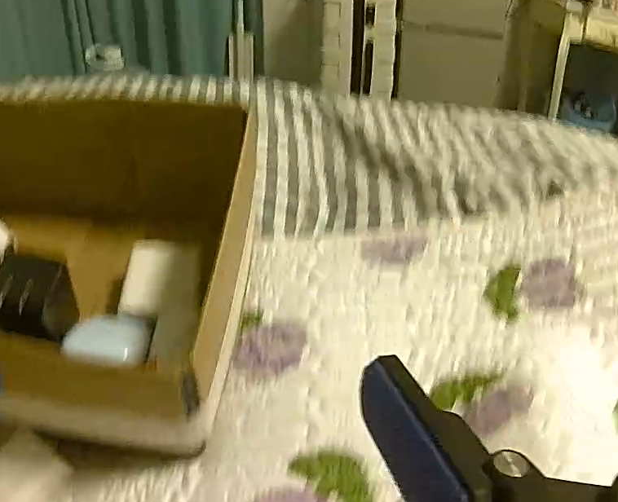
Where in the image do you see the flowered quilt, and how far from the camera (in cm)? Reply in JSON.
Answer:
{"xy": [467, 387], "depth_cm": 27.9}

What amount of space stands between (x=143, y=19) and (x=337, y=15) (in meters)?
0.97

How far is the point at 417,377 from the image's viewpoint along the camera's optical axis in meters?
0.29

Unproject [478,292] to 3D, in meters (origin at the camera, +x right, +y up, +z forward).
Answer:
(0.117, -0.028, 0.328)

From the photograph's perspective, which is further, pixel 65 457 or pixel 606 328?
pixel 606 328

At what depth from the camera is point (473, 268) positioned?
1.102ft

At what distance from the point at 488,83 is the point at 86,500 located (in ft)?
6.17

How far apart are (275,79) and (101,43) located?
0.83 m

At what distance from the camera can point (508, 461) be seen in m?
0.08

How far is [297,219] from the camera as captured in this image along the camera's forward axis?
38.0 cm

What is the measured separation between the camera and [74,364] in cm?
17.1

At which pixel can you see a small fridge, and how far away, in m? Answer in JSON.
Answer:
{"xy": [451, 19], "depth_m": 1.596}

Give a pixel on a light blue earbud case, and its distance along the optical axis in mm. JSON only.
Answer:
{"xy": [108, 339], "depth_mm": 261}

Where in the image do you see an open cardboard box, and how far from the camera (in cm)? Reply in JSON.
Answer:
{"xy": [93, 394], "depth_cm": 18.7}

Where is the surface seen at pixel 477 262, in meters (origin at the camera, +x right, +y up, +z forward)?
(0.118, -0.009, 0.338)

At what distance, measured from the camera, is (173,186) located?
1.095ft

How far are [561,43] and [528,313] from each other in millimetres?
1642

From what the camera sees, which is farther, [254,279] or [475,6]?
[475,6]

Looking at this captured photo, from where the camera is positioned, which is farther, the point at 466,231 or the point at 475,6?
the point at 475,6

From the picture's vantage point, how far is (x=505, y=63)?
1.89 meters

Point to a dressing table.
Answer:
(614, 37)

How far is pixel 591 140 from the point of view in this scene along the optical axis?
1.633 feet
